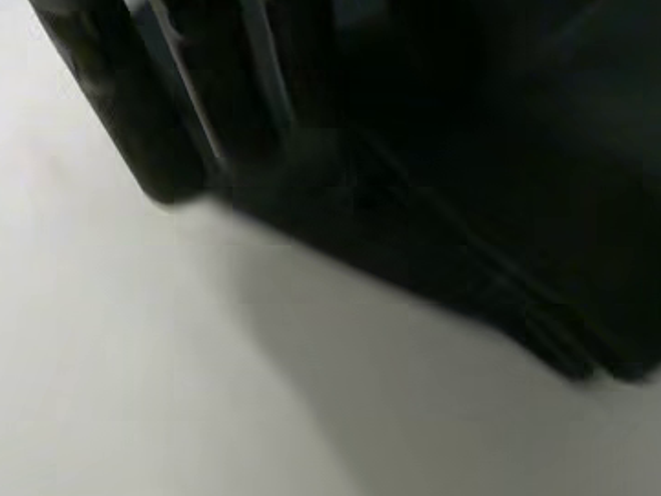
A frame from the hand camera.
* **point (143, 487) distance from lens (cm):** 20.1
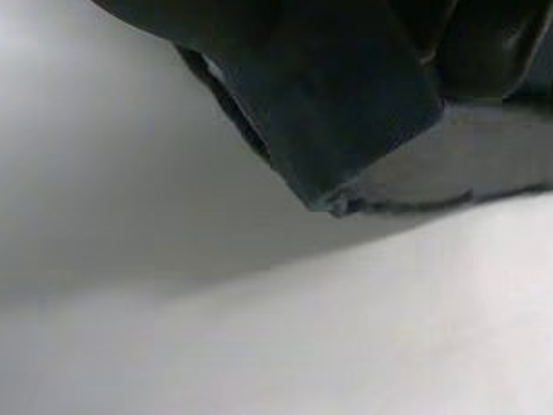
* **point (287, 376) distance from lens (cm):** 23.9
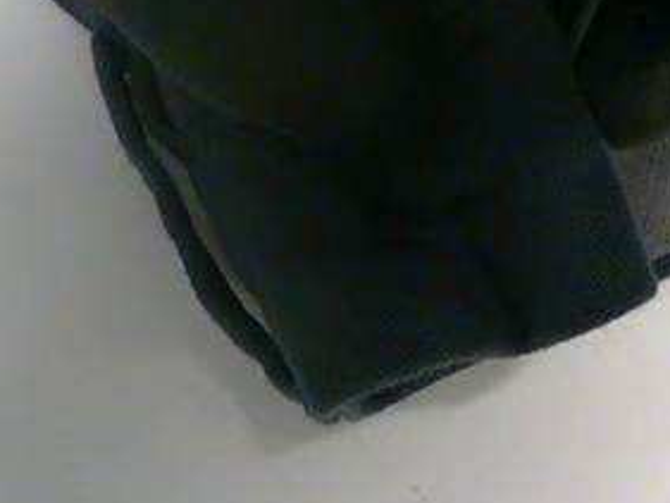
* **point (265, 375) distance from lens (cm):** 12.5
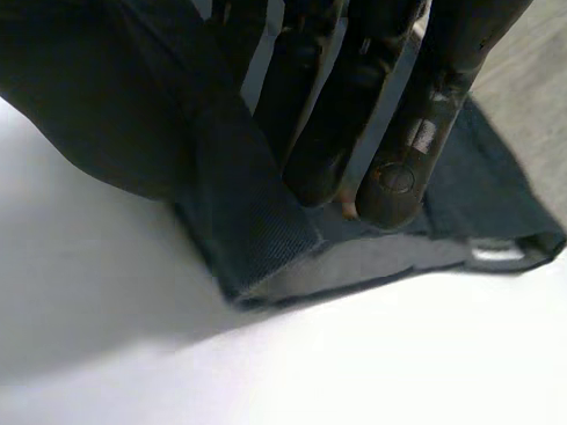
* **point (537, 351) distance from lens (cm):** 33.0
